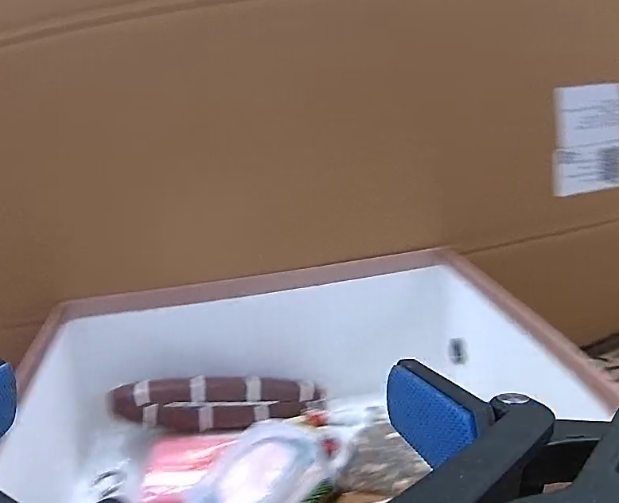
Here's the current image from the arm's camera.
which is deeper the spot at <568, 309> or the spot at <145, 180>
A) the spot at <568, 309>
B) the spot at <145, 180>
Answer: A) the spot at <568, 309>
which is deeper the spot at <175, 321> or the spot at <509, 322>
A) the spot at <175, 321>
B) the spot at <509, 322>
Answer: A) the spot at <175, 321>
which is deeper the spot at <540, 337> or the spot at <199, 64>
A) the spot at <199, 64>
B) the spot at <540, 337>
Answer: A) the spot at <199, 64>
What's the straight distance from the spot at <145, 180> over to the spot at <540, 337>?
A) 28.2 centimeters
B) 19.1 centimeters
Answer: A) 28.2 centimeters
Measure how far the spot at <509, 322> and the spot at <175, 321> are from each other.
A) 11.9 centimeters
B) 95.1 centimeters
C) 23.8 centimeters
D) 47.6 centimeters
Answer: C) 23.8 centimeters
I'd like the distance from the camera to the spot at <44, 52>.
A) 65.4 centimeters
B) 37.1 centimeters
Answer: B) 37.1 centimeters
The spot at <44, 52> from the spot at <568, 309>, distance?
A) 27.4 centimeters
B) 152.4 centimeters
C) 48.5 centimeters
D) 86.0 centimeters
Answer: C) 48.5 centimeters
